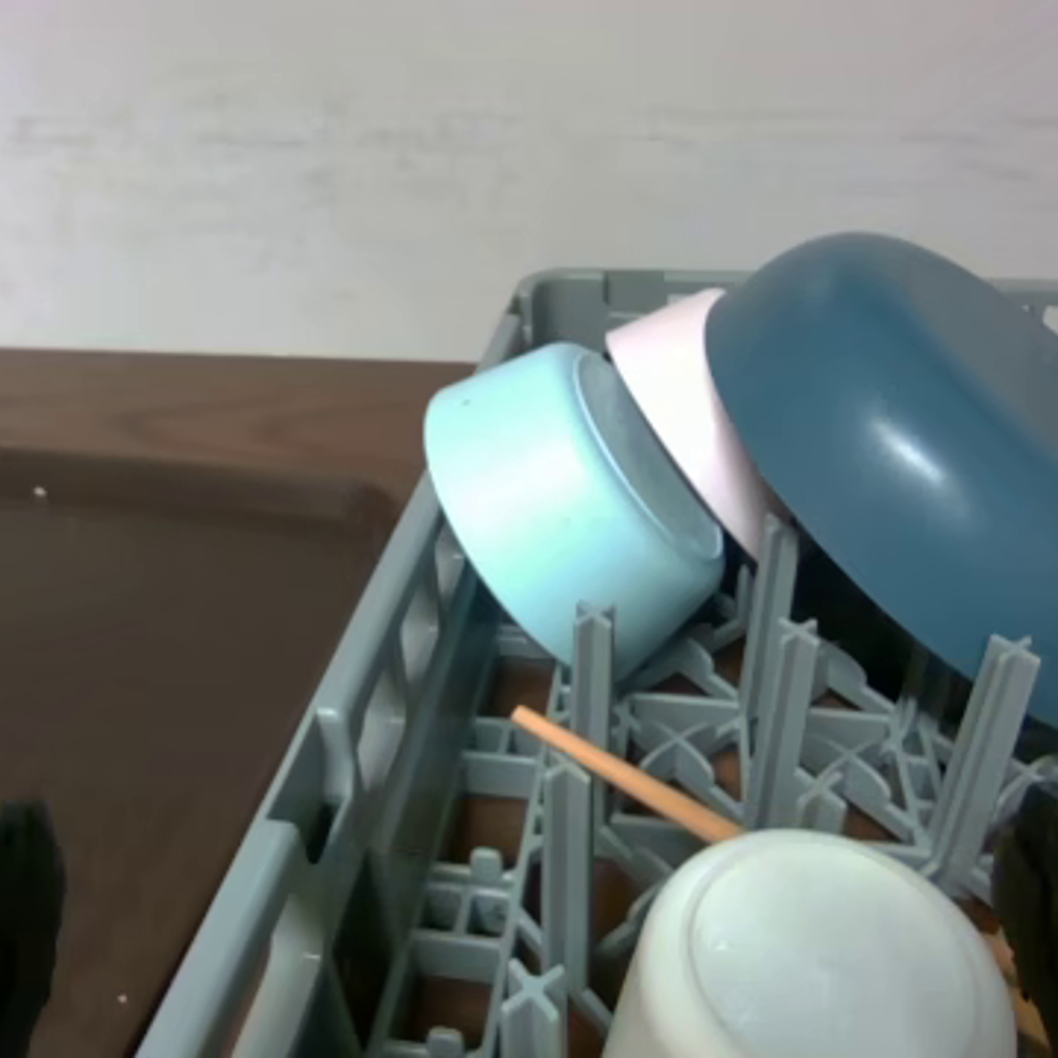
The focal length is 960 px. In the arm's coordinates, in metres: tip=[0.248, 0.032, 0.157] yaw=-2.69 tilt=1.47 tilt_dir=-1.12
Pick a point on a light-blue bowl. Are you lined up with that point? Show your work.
Light-blue bowl: at (586, 527)
Spot straight below the gripper: below the picture
Offset right in the picture ≈ 0.017 m
Offset up in the picture ≈ 0.181 m
Picture right, in the arm's axes = (cos(yaw), sin(yaw)) = (cos(-2.69), sin(-2.69)) = (-0.900, -0.436)
Picture up, in the arm's axes = (-sin(yaw), cos(yaw)) = (0.436, -0.900)
Move = offset right · picture right + offset up · picture up = 0.017 · (-0.900, -0.436) + 0.181 · (0.436, -0.900) = (0.064, -0.170) m
Goal = tip + move = (0.248, 0.032) + (0.064, -0.170) = (0.312, -0.138) m
Length of the move = √(0.064² + (-0.170)²) = 0.182 m
Lined up (within 0.02 m)? 0.182 ≥ 0.02, so no
